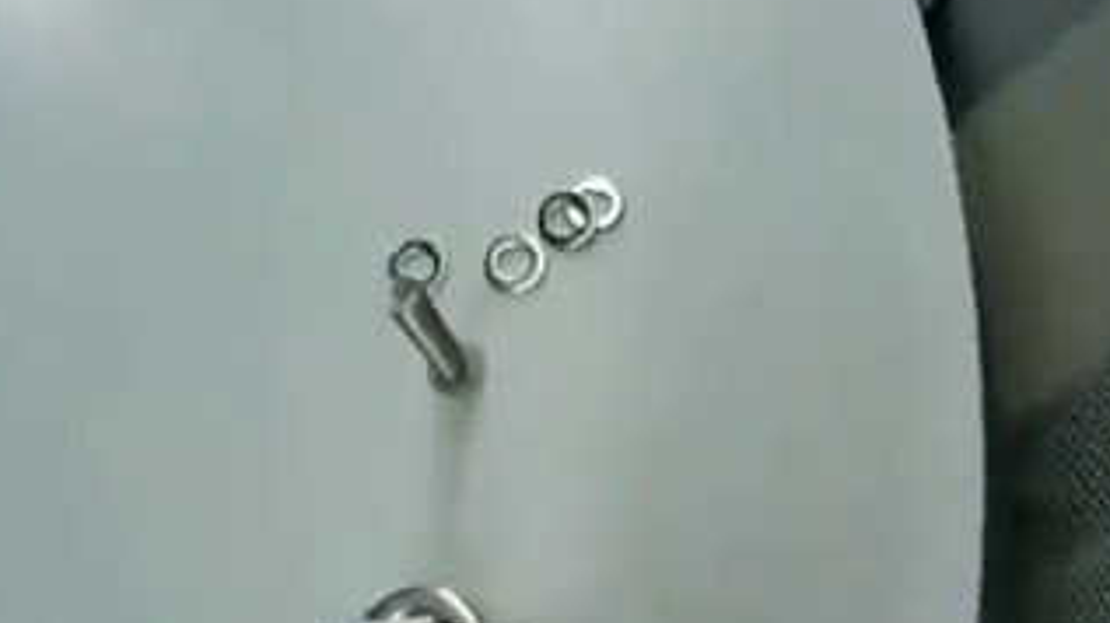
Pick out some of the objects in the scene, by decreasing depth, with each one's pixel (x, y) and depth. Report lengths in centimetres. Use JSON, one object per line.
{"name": "silver metal washer", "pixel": [418, 260], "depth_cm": 23.8}
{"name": "silver metal washer", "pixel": [565, 218], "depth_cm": 23.3}
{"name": "silver metal washer", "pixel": [516, 264], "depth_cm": 23.2}
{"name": "silver metal bolt", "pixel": [411, 306], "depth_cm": 16.7}

